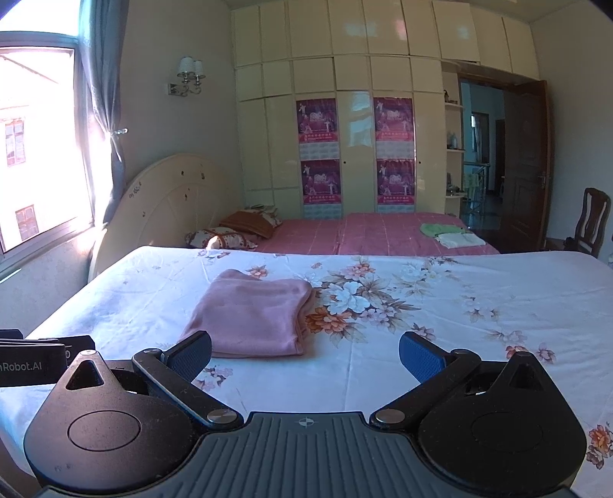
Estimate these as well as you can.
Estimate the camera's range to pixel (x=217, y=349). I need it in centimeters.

47 centimeters, roughly.

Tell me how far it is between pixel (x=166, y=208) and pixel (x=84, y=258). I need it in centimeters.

roughly 65 centimeters

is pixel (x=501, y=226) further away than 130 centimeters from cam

Yes

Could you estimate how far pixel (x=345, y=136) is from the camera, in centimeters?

Close to 259 centimeters.

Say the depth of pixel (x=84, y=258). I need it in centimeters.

99 centimeters or so.

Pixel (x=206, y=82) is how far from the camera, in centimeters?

Depth: 192 centimeters.

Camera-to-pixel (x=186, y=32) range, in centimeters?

Somewhere near 149 centimeters.

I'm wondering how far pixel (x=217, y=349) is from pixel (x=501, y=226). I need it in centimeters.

They're about 396 centimeters apart.

